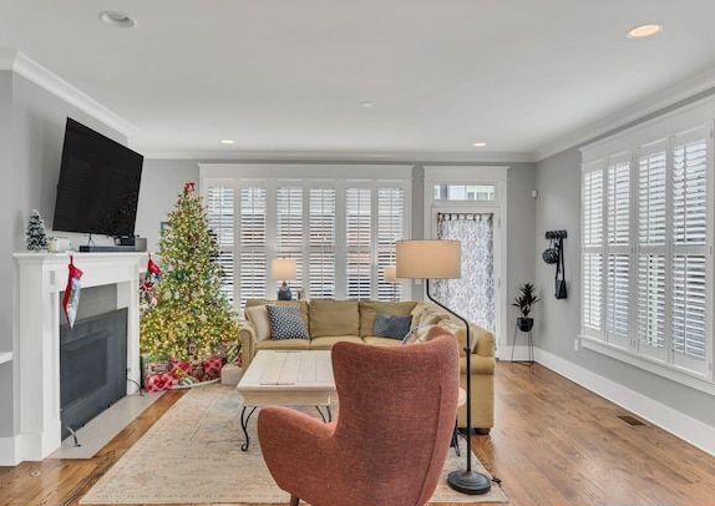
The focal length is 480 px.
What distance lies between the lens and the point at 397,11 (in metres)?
2.65

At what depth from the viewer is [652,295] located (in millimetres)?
4208

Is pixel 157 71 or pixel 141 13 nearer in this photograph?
pixel 141 13

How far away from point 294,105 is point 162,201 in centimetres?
298

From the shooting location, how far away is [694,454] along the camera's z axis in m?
3.52

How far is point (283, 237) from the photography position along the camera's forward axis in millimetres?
6561

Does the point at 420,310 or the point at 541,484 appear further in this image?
the point at 420,310

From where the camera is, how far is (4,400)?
130 inches

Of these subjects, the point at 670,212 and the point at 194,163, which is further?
the point at 194,163

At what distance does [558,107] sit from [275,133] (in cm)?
293

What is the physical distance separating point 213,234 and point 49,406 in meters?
2.77

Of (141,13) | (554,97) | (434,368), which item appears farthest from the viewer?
(554,97)

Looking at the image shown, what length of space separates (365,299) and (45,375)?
3.89m

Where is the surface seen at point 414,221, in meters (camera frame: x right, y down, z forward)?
(0.78, -0.44, 6.71)

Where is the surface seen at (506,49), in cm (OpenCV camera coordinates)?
(96, -132, 316)

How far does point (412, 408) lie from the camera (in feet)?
6.79

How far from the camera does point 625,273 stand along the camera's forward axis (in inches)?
180

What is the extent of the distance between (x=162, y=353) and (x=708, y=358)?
5053mm

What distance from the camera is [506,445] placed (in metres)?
3.64

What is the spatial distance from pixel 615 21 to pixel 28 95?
3900 mm

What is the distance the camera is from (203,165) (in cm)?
645

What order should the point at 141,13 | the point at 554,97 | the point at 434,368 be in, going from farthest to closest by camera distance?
the point at 554,97 → the point at 141,13 → the point at 434,368

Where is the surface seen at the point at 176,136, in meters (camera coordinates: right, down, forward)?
(-2.09, -1.34, 5.60)
